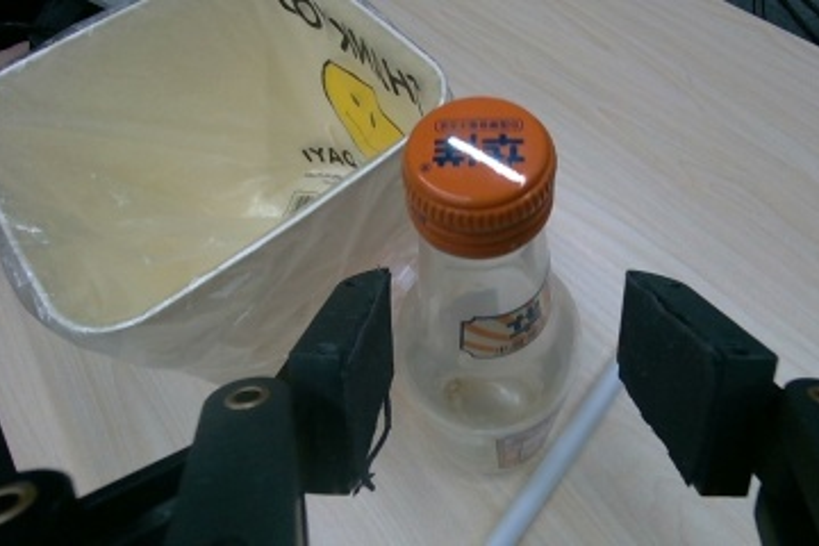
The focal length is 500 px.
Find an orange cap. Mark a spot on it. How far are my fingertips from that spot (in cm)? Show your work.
Where the fingertips would meet: at (502, 301), depth ≈ 11.2 cm
Orange cap: at (478, 153), depth ≈ 8.8 cm
Ahead = object depth - fingertip depth = 8.8 - 11.2 = -2.4 cm
Right of the fingertips ≈ -0.6 cm
Down from the fingertips ≈ -2.8 cm
Distance = √(ahead² + right² + down²) = √((-2.4)² + (-0.6)² + (-2.8)²) = 3.7 cm
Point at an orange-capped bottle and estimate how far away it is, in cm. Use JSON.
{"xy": [490, 317], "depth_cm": 11.6}
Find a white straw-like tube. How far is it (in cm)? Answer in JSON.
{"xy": [549, 472], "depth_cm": 25.2}
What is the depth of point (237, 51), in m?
0.265
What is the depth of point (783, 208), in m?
0.317
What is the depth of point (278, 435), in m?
0.059
